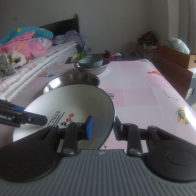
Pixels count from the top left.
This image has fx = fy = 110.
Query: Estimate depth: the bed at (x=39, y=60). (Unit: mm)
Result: 749 mm.
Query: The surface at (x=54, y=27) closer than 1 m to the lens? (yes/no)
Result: No.
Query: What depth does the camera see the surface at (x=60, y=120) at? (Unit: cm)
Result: 18.6 cm.
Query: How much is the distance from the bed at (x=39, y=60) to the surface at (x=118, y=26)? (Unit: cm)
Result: 156.4 cm.
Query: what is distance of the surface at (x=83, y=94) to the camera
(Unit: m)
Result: 0.205 m.
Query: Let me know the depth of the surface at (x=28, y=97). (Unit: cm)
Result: 39.9 cm.
